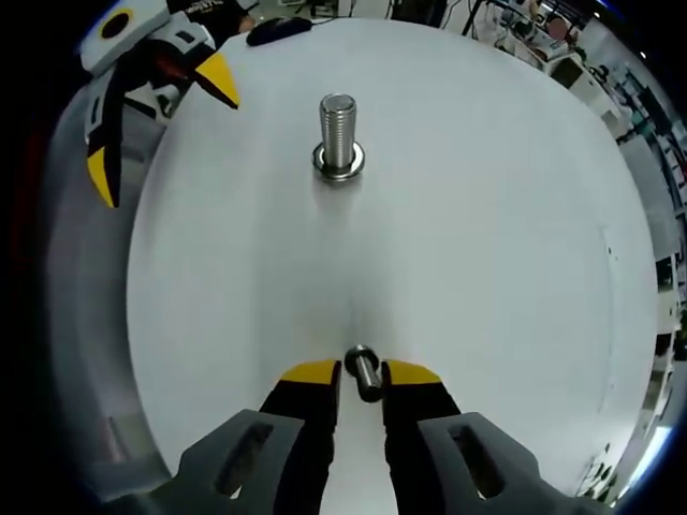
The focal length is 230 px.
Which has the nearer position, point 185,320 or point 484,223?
point 185,320

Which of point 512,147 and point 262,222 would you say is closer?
point 262,222

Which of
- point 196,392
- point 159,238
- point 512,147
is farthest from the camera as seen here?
point 512,147

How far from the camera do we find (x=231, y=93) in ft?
0.33

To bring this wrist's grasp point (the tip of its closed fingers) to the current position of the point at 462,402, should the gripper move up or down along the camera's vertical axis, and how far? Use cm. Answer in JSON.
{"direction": "down", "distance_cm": 4.1}

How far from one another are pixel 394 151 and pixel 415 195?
0.139ft

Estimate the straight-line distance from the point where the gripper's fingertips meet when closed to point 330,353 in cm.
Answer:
2.1

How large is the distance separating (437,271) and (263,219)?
4.97 inches

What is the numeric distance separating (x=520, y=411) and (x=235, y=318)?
0.25m

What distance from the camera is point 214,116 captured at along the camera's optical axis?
0.569 feet

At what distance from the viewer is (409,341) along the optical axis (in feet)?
0.46

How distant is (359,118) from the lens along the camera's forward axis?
0.17m

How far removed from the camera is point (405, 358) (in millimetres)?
137

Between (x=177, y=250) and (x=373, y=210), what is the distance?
158 millimetres

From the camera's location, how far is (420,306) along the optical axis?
0.470 ft

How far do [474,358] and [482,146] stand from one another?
0.19 meters

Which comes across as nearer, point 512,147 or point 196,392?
point 196,392

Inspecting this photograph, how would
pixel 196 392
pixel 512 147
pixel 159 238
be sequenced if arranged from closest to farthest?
pixel 196 392, pixel 159 238, pixel 512 147

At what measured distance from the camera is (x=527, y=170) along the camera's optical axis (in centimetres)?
17.1

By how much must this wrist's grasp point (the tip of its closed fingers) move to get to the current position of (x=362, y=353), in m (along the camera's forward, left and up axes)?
(0.004, -0.003, 0.008)

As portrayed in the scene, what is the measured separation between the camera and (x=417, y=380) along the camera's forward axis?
83 mm

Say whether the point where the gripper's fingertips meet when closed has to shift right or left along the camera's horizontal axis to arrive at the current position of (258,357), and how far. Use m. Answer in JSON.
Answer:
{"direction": "left", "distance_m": 0.066}

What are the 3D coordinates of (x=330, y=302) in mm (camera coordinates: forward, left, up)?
(142, 13, -24)

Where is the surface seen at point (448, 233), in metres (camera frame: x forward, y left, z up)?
(0.154, -0.070, 0.022)

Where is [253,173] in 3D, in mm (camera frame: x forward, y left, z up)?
(159, 77, 71)

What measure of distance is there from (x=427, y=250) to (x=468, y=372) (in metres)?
0.09

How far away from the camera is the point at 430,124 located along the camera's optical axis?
17.3 cm
